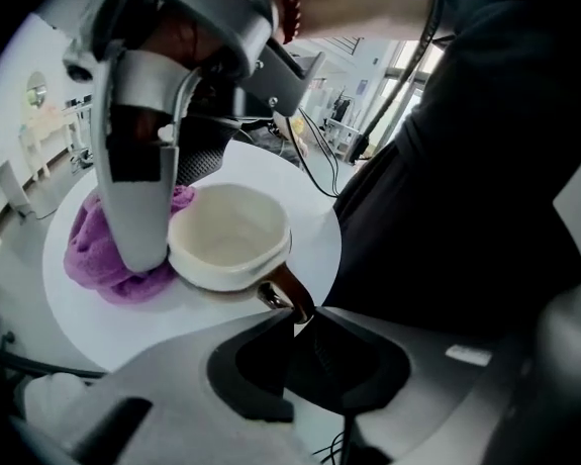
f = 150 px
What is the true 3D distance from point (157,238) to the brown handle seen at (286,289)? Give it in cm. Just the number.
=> 8.5
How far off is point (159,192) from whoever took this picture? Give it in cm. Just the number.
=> 5.6
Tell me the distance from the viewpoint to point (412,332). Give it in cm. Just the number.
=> 4.9
